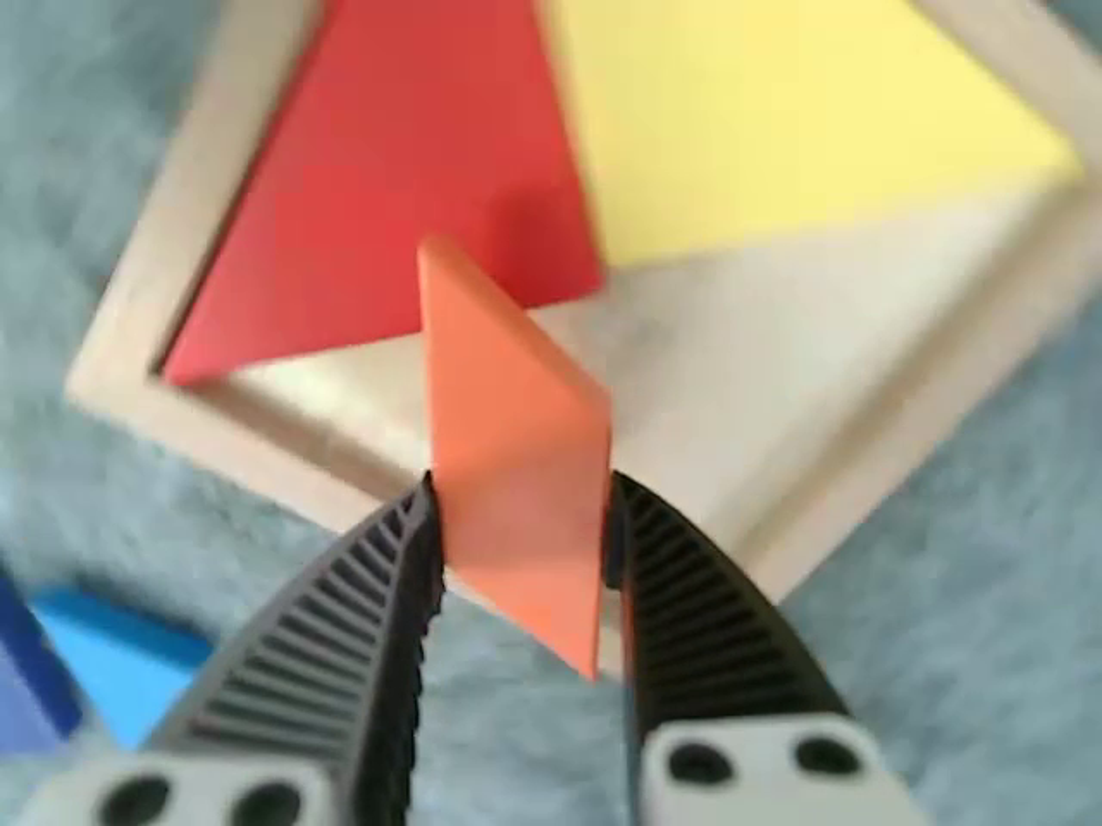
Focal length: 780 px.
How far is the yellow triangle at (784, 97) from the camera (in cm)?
10.4
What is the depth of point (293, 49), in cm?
10.2
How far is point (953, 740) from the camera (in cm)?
17.2
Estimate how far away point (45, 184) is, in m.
0.117
